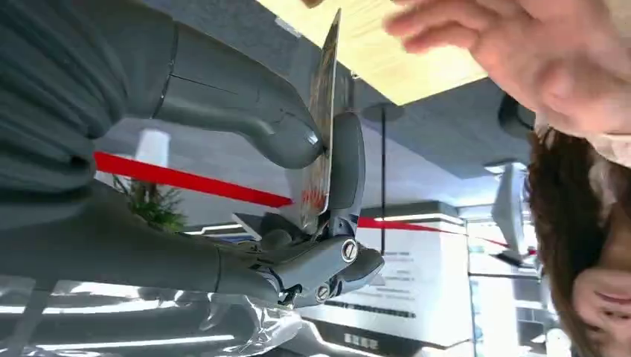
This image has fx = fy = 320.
The range from the camera to the surface at (208, 184) is 101.3 centimetres.
The range from the camera to the surface at (132, 123) is 275.2 centimetres.
The range from the camera to the surface at (288, 224) is 113.0 centimetres.
The 3D distance between the surface at (288, 224) and the surface at (132, 123) comes to 228.9 centimetres.
